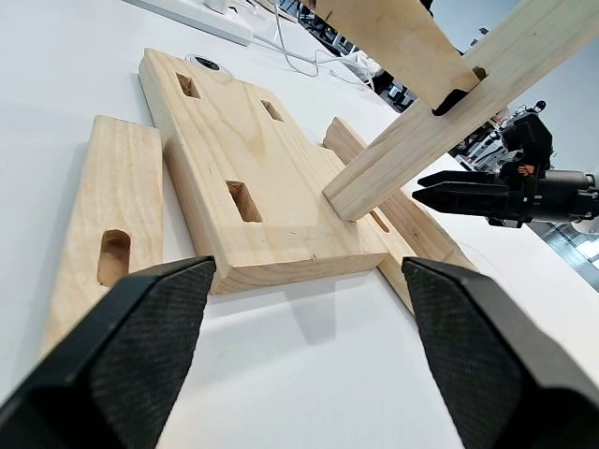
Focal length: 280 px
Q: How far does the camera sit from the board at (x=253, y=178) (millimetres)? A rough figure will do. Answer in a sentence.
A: From the lens, the board at (x=253, y=178) is about 197 millimeters away.
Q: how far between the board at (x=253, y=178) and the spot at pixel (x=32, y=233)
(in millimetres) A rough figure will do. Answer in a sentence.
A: Taking depth into account, the board at (x=253, y=178) and the spot at pixel (x=32, y=233) are 119 millimeters apart.
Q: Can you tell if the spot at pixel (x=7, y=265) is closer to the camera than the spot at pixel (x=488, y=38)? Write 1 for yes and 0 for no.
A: 1
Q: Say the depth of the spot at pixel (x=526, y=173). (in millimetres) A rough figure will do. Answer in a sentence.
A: The camera's distance to the spot at pixel (x=526, y=173) comes out to 256 millimeters.
